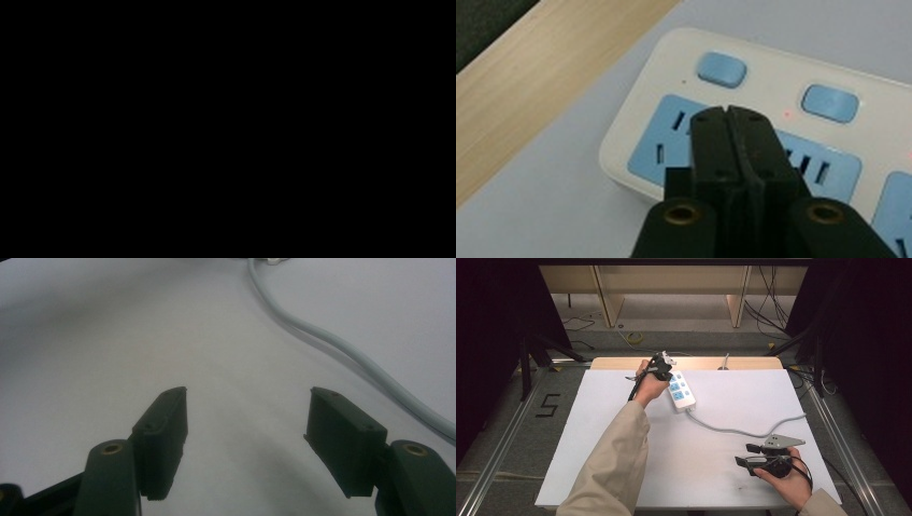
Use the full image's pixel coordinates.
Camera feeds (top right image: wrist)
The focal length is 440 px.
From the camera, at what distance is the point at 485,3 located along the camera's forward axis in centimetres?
133.8

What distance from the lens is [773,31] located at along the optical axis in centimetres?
20.5

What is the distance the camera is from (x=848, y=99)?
5.89 inches

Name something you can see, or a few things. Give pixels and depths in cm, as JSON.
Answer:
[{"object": "end switch", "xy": [721, 69], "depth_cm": 16.7}]

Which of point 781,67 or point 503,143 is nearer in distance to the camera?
point 781,67

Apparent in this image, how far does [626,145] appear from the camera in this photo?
16.7 cm

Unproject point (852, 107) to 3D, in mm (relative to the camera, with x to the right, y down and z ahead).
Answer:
(57, -7, 148)

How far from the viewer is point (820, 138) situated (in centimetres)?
14.7

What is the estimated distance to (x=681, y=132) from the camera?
0.16 metres

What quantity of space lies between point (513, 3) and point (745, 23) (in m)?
1.26

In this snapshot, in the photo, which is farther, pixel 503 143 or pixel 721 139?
pixel 503 143

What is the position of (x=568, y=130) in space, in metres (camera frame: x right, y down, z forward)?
(-0.056, 0.000, 0.214)

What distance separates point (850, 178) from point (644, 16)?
6.44 inches

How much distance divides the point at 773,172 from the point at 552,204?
144mm

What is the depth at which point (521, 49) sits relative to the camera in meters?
0.28

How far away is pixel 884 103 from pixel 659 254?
11.3 cm

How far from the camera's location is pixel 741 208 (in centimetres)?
8.1

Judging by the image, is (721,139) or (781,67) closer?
(721,139)
